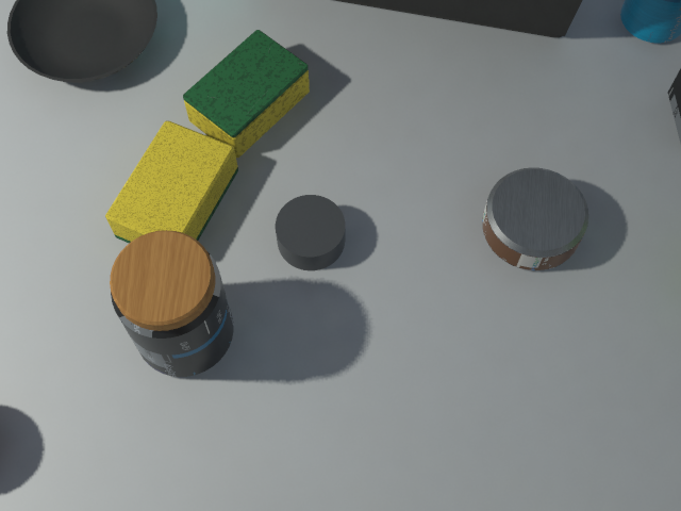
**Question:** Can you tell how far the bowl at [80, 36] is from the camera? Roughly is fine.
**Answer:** 90 centimeters

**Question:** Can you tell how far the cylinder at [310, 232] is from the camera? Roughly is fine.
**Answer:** 78 centimeters

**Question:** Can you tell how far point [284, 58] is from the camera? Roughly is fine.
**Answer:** 84 centimeters

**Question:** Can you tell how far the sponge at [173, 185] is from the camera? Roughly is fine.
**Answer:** 78 centimeters

